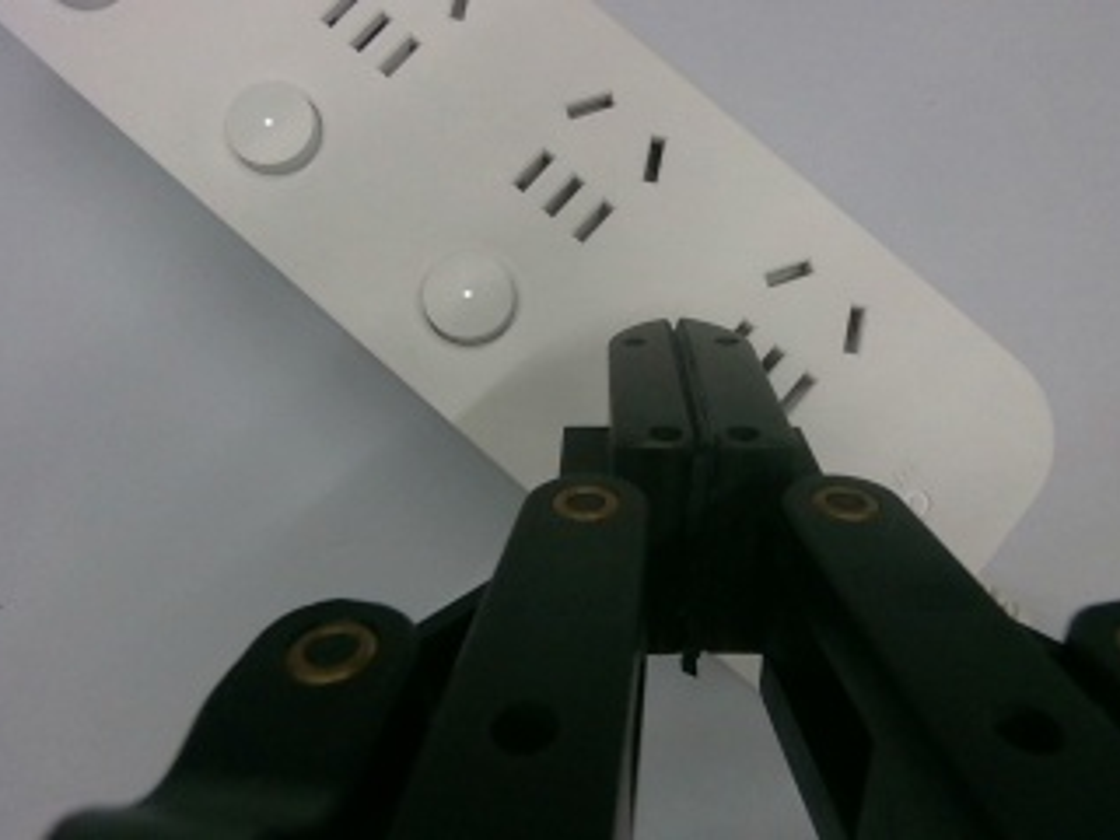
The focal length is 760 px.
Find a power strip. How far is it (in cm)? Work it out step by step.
Pixel: (456, 152)
Edge pixels: (404, 374), (664, 67)
Size in pixels = sqrt((664 - 404)^2 + (374 - 67)^2) = 402 px
Physical size ≈ 6.7 cm
Depth = focal length * physical size / size in pixels = 760 * 6.7 / 402 = 12.7 cm
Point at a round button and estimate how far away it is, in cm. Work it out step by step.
Pixel: (271, 113)
Edge pixels: (243, 159), (307, 94)
Size in pixels = sqrt((307 - 243)^2 + (159 - 94)^2) = 91 px
Physical size ≈ 1.5 cm
Depth = focal length * physical size / size in pixels = 760 * 1.5 / 91 = 12.5 cm
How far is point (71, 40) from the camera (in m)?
0.124
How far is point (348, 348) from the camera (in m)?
0.150
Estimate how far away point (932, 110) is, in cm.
15.9
